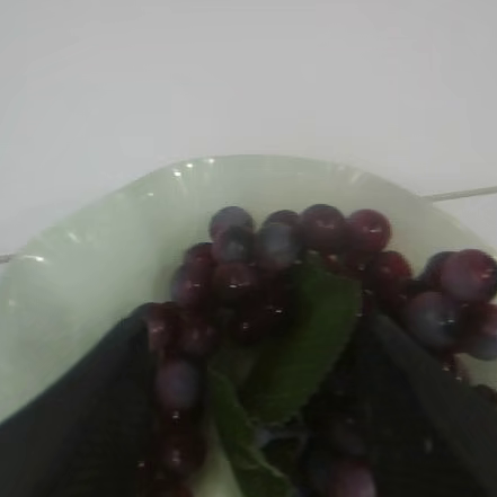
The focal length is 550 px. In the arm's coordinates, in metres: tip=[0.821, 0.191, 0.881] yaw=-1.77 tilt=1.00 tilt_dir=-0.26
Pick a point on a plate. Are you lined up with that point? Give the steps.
Plate: at (106, 260)
Where the gripper would land if lowered vertically: (225, 447)
Offset right in the picture ≈ -0.049 m
Offset up in the picture ≈ 0.066 m
Picture right, in the arm's axes = (cos(yaw), sin(yaw)) = (cos(-1.77), sin(-1.77)) = (-0.198, -0.980)
Picture up, in the arm's axes = (-sin(yaw), cos(yaw)) = (0.980, -0.198)
Move = offset right · picture right + offset up · picture up = -0.049 · (-0.198, -0.980) + 0.066 · (0.980, -0.198) = (0.074, 0.035) m
New position = tip + move = (0.821, 0.191) + (0.074, 0.035) = (0.895, 0.226) m
Distance to move = √(0.074² + 0.035²) = 0.082 m
Lined up (within 0.02 m)? 0.082 ≥ 0.02, so no
